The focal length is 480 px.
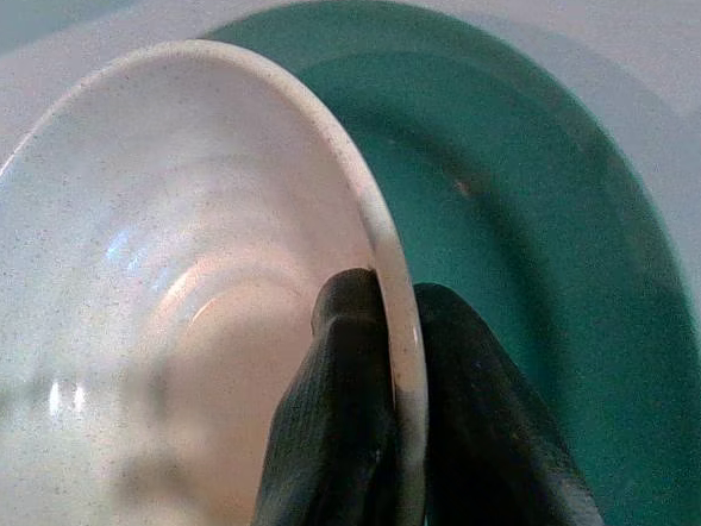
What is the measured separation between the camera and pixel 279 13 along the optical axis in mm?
156

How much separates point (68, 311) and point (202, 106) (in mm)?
86

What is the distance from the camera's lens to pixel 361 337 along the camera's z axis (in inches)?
2.68

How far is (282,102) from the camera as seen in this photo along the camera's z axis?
8.7 cm

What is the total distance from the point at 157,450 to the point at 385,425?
0.378ft

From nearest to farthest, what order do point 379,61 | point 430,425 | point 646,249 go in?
1. point 430,425
2. point 646,249
3. point 379,61

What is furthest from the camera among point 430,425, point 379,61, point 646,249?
point 379,61

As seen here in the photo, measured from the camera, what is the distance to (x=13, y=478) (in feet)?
0.471

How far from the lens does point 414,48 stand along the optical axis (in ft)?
0.426

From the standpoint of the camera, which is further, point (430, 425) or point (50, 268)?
point (50, 268)

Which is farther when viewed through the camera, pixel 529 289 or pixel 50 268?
pixel 50 268

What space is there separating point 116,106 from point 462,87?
9.0 centimetres

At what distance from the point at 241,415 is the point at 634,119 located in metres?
0.125

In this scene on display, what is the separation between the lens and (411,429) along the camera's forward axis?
2.49 inches

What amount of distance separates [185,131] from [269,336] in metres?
0.059

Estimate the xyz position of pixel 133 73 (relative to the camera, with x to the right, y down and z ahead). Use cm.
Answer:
(-5.2, -4.5, 11.5)

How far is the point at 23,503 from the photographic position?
0.142 m

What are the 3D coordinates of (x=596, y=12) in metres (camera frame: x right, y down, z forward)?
(0.064, -0.065, 0.123)

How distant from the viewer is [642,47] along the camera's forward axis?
117 mm

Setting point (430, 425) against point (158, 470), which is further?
point (158, 470)

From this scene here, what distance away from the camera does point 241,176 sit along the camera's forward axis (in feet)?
0.419

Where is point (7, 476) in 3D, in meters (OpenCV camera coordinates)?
(-0.101, 0.063, 0.143)

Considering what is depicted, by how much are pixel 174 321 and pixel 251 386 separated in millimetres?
37
